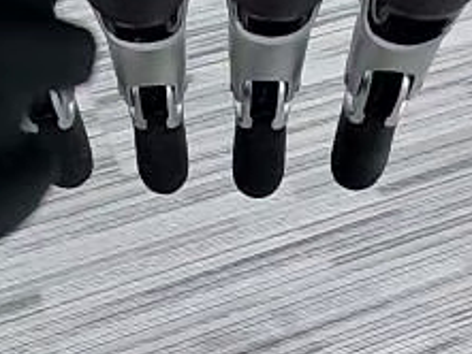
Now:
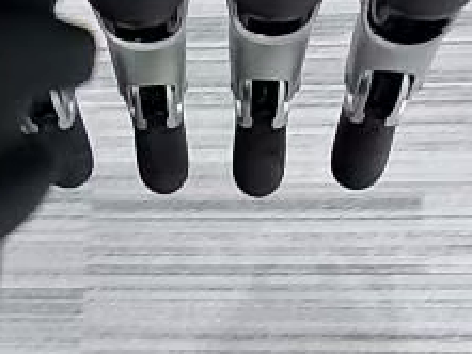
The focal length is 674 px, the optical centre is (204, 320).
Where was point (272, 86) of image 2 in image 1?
on the gripper
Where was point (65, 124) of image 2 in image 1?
on the gripper
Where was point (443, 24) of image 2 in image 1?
on the gripper
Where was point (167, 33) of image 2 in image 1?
on the gripper
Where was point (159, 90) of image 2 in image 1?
on the gripper
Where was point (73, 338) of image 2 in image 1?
out of view
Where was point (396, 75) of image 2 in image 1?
on the gripper
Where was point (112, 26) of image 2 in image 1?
on the gripper
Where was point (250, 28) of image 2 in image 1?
on the gripper
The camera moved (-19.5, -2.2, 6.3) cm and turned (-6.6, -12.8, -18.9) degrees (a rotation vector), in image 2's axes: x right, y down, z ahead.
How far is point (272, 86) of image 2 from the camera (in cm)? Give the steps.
In image 1: it moves with the camera, so can't triangulate
Estimated depth ≈ 17.1 cm
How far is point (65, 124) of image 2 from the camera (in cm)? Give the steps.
In image 1: it moves with the camera, so can't triangulate
Estimated depth ≈ 14.4 cm
